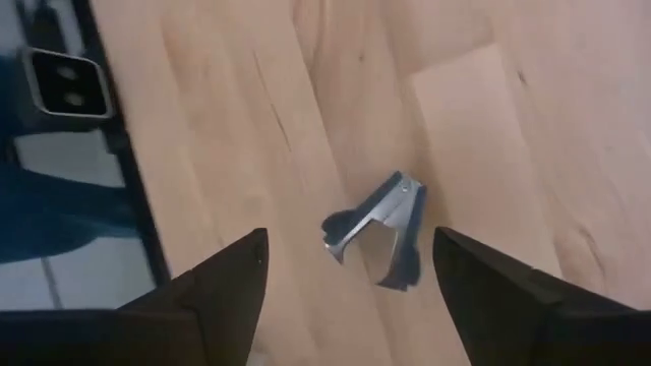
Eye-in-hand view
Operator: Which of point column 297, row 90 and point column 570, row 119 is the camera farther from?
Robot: point column 297, row 90
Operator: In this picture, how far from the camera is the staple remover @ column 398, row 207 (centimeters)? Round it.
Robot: 16 centimeters
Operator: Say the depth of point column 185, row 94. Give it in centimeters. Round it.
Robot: 22 centimeters
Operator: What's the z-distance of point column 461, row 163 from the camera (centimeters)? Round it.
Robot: 16 centimeters
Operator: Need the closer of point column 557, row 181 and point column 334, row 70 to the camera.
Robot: point column 557, row 181
